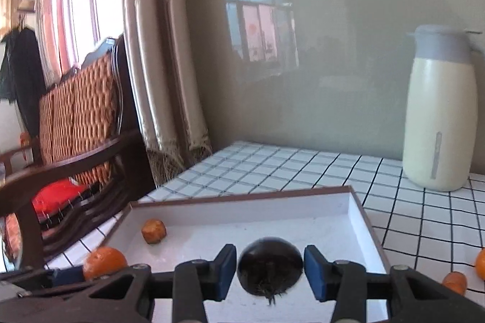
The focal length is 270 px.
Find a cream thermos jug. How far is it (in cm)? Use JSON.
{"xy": [442, 111], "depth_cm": 32.7}
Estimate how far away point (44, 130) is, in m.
1.36
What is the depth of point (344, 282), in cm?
8.0
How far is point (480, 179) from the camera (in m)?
0.39
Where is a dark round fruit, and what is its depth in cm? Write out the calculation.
Pixel: (270, 270)
Opposite edges: (247, 246), (290, 288)
Apparent size = √((290 - 247)² + (288 - 246)²) = 60 px
True size ≈ 3.0 cm
Distance from the camera = focal length · true size / apparent size = 270 · 3.0 / 60 = 13.5 cm
